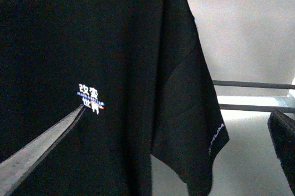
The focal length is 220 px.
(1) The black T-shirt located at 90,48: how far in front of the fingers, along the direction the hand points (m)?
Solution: 0.165 meters
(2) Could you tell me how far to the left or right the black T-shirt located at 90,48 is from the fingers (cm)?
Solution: Left 8.8 centimeters
